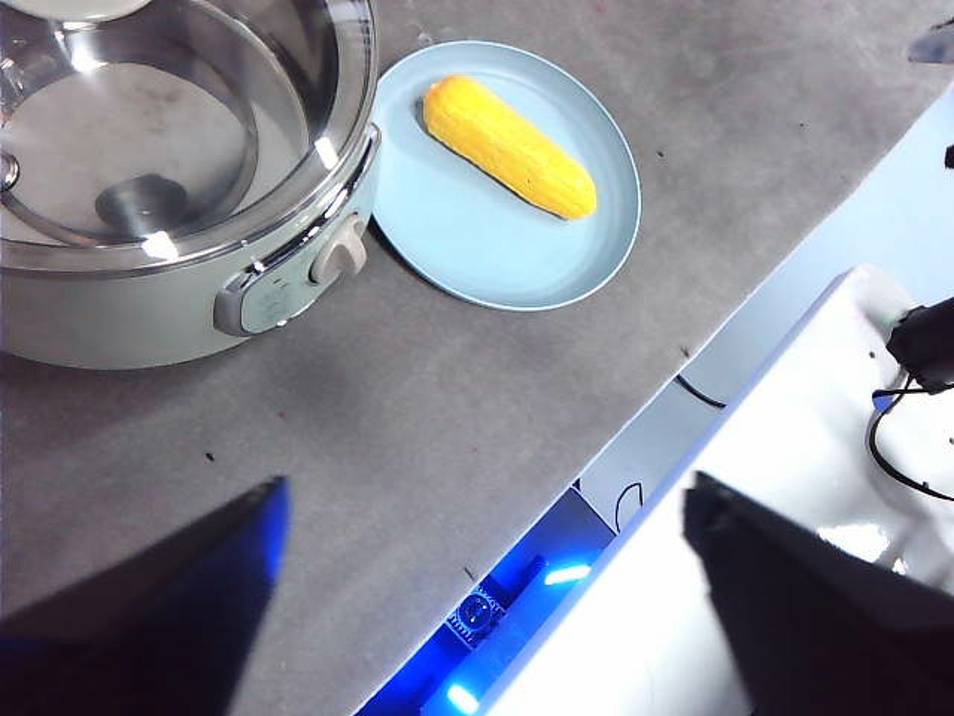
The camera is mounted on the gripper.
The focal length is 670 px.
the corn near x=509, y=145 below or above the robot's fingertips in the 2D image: above
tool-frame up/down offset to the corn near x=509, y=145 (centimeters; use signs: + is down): -4.7
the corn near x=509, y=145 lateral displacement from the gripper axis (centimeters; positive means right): 1.4
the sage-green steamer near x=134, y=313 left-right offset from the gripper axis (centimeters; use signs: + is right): -14.8
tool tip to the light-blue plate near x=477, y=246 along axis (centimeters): 33.3
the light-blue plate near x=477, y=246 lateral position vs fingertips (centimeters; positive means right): -0.7
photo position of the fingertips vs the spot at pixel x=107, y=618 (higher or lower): higher
